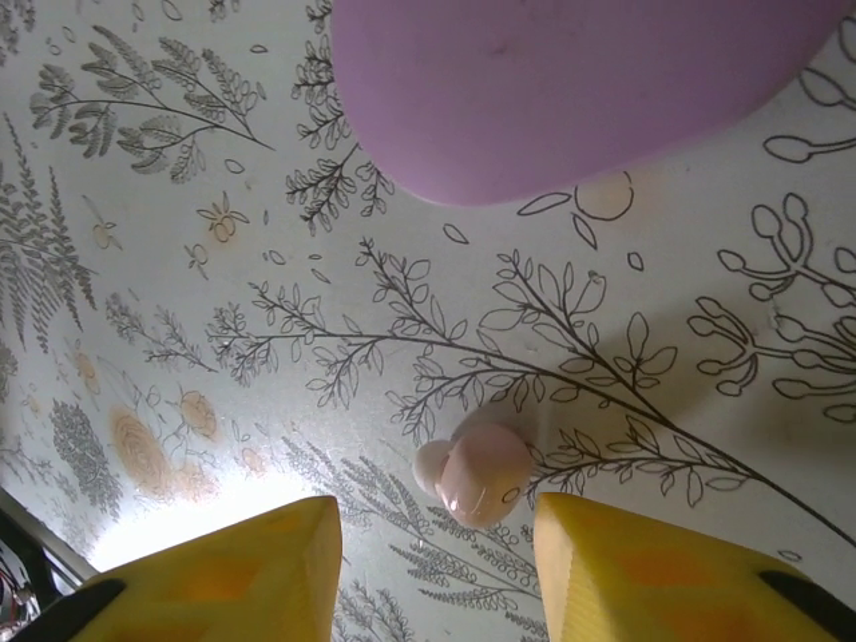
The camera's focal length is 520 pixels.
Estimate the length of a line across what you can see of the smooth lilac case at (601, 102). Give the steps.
Physical size ≈ 4.9 cm
Opposite edges: (343, 102), (764, 102)
Size in pixels = 764 - 343 = 421 px
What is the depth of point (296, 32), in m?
0.102
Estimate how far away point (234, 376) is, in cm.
15.1
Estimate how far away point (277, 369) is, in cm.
13.9
